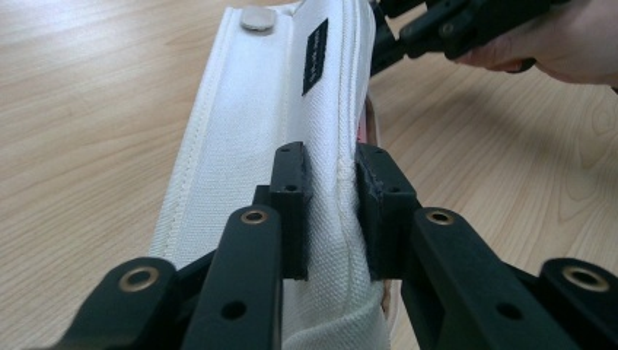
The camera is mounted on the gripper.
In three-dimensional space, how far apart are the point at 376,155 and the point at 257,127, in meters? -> Estimated: 0.109 meters.
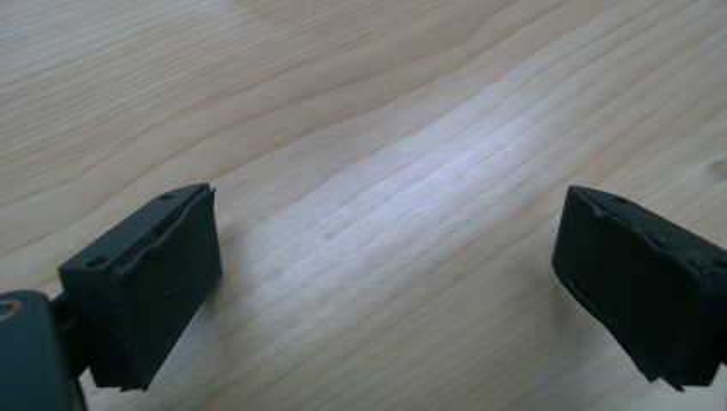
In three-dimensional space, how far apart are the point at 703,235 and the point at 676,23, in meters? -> Estimated: 0.091 meters.
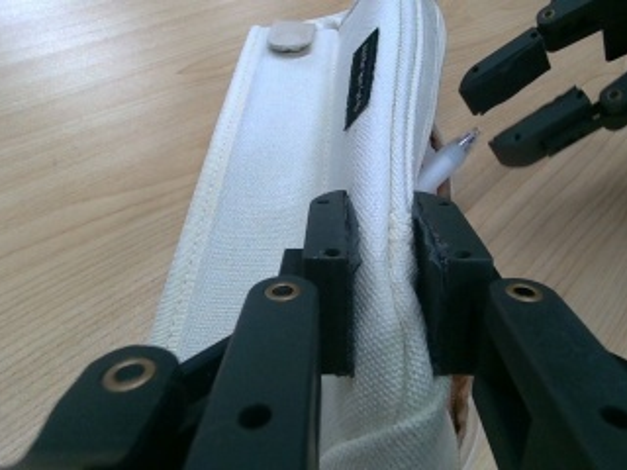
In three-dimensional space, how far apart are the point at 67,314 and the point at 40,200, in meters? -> Estimated: 0.057 meters.
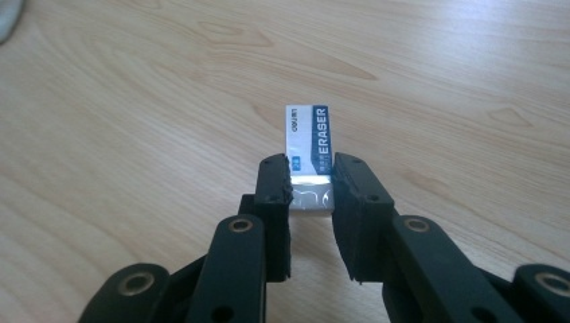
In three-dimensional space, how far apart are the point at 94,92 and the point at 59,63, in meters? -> Estimated: 0.043 meters.
